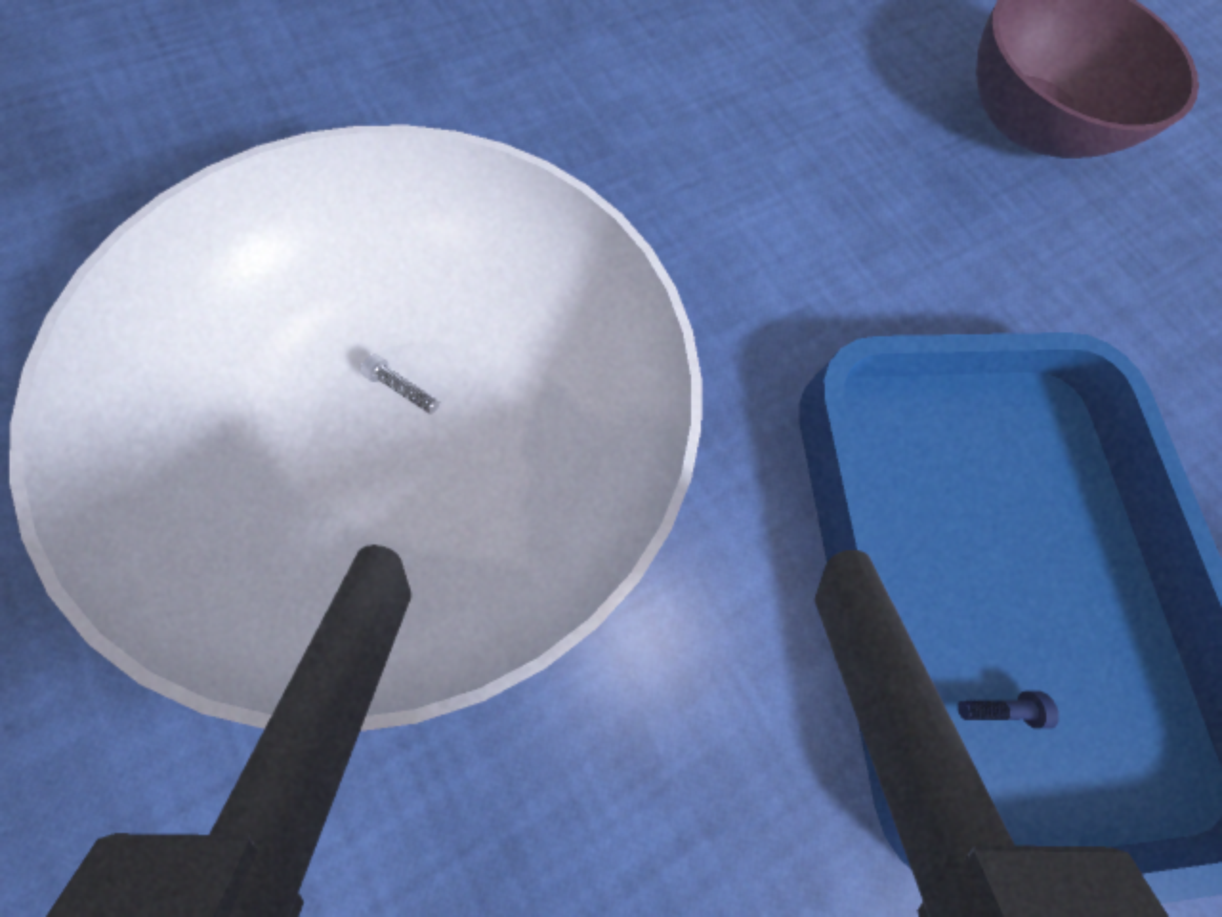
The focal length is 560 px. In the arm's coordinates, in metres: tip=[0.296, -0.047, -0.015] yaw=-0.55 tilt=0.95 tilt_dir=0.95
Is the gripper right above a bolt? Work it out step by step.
Bolt: at (398, 383)
Spot straight below the gripper: (602, 591)
Offset right in the picture ≈ -0.070 m
Offset up in the picture ≈ 0.072 m
Picture right, in the arm's axes = (cos(yaw), sin(yaw)) = (cos(-0.55), sin(-0.55)) = (0.853, -0.523)
Picture up, in the arm's axes = (-sin(yaw), cos(yaw)) = (0.523, 0.853)
Move = offset right · picture right + offset up · picture up = -0.070 · (0.853, -0.523) + 0.072 · (0.523, 0.853) = (-0.022, 0.098) m
Goal = tip + move = (0.296, -0.047) + (-0.022, 0.098) = (0.274, 0.051) m
Distance to move = √((-0.022)² + 0.098²) = 0.100 m
Lined up (within 0.02 m)? 0.100 ≥ 0.02, so no
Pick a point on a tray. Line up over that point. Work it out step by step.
Tray: at (1039, 579)
Spot straight below the gripper: (602, 591)
Offset right in the picture ≈ 0.162 m
Offset up in the picture ≈ 0.010 m
Picture right, in the arm's axes = (cos(yaw), sin(yaw)) = (cos(-0.55), sin(-0.55)) = (0.853, -0.523)
Picture up, in the arm's axes = (-sin(yaw), cos(yaw)) = (0.523, 0.853)
Move = offset right · picture right + offset up · picture up = 0.162 · (0.853, -0.523) + 0.010 · (0.523, 0.853) = (0.143, -0.076) m
Goal = tip + move = (0.296, -0.047) + (0.143, -0.076) = (0.439, -0.123) m
Distance to move = √(0.143² + (-0.076)²) = 0.162 m
Lined up to begin with (within 0.02 m)? 0.162 ≥ 0.02, so no
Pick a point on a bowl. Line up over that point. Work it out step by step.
Bowl: at (289, 461)
Spot straight below the gripper: (602, 591)
Offset right in the picture ≈ -0.104 m
Offset up in the picture ≈ 0.044 m
Picture right, in the arm's axes = (cos(yaw), sin(yaw)) = (cos(-0.55), sin(-0.55)) = (0.853, -0.523)
Picture up, in the arm's axes = (-sin(yaw), cos(yaw)) = (0.523, 0.853)
Move = offset right · picture right + offset up · picture up = -0.104 · (0.853, -0.523) + 0.044 · (0.523, 0.853) = (-0.066, 0.092) m
Goal = tip + move = (0.296, -0.047) + (-0.066, 0.092) = (0.230, 0.045) m
Distance to move = √((-0.066)² + 0.092²) = 0.113 m
Lined up to begin with (within 0.02 m)? 0.113 ≥ 0.02, so no
